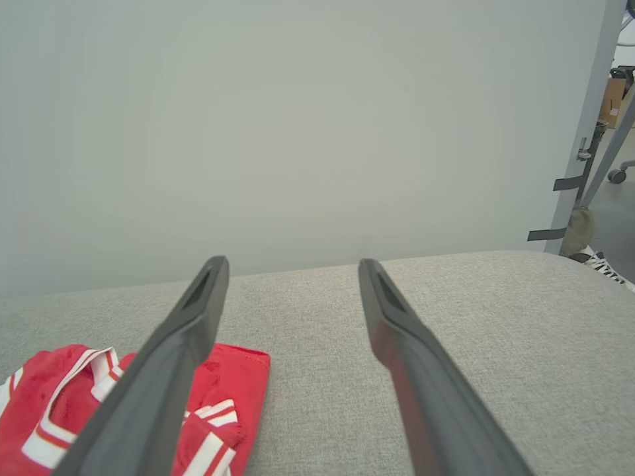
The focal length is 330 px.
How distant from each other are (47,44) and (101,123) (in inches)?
4.93

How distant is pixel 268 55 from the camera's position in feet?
1.454

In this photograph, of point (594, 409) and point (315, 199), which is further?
point (315, 199)

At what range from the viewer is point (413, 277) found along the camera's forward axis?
1.220ft

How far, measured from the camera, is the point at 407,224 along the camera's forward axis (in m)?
0.578

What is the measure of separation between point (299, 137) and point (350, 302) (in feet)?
0.919

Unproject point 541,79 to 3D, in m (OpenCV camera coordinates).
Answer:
(0.321, -0.230, 0.493)

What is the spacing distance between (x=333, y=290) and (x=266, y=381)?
14.4 centimetres

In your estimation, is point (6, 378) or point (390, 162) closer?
point (6, 378)

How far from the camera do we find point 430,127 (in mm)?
509

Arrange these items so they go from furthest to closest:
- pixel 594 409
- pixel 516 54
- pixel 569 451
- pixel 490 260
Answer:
pixel 516 54, pixel 490 260, pixel 594 409, pixel 569 451

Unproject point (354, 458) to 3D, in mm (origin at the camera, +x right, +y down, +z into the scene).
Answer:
(21, 128, 190)

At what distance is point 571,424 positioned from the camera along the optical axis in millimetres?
212

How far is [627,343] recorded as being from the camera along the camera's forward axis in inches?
10.91

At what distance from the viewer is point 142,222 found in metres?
0.536

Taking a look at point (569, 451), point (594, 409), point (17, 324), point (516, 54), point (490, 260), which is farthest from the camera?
point (516, 54)

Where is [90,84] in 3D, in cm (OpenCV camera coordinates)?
(-33.4, -22.8, 43.7)

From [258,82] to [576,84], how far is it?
0.465 meters

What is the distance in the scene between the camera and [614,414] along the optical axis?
0.217 m

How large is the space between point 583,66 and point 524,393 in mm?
501

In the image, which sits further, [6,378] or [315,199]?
[315,199]

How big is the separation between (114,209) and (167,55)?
10.47 inches

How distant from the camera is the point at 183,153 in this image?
0.490 meters
